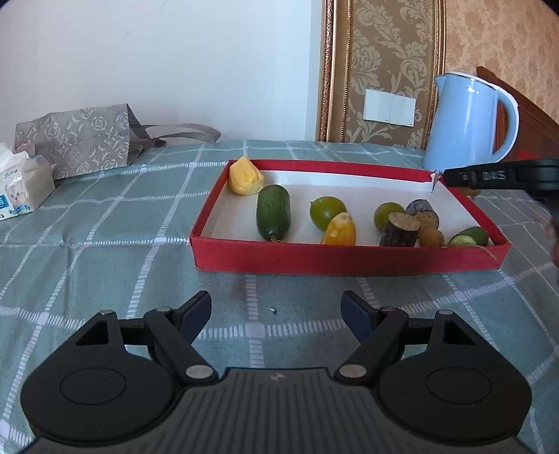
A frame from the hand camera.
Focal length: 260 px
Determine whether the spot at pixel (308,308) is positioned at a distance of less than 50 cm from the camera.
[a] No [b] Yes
[b] Yes
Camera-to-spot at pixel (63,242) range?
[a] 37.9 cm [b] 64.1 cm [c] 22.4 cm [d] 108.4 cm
[c] 22.4 cm
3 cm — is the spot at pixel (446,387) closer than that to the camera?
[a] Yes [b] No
[b] No
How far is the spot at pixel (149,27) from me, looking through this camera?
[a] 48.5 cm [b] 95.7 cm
[a] 48.5 cm
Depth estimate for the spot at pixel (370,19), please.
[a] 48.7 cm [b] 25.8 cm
[a] 48.7 cm
